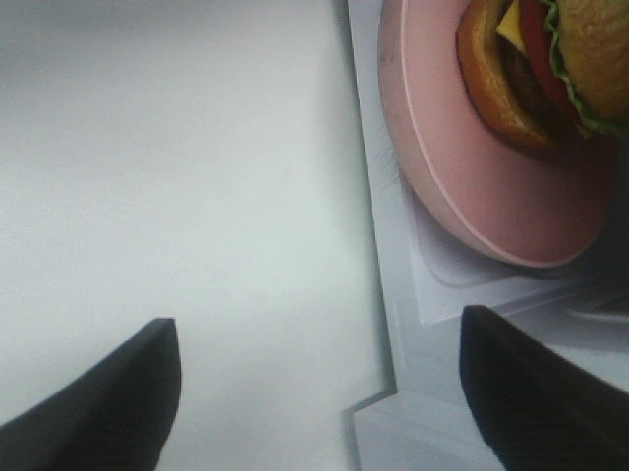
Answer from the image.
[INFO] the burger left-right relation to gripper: right
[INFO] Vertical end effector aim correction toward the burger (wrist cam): up
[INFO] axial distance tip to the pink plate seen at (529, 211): 17.4 cm
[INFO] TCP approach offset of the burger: 16.5 cm
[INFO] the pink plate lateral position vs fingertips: 13.2 cm right
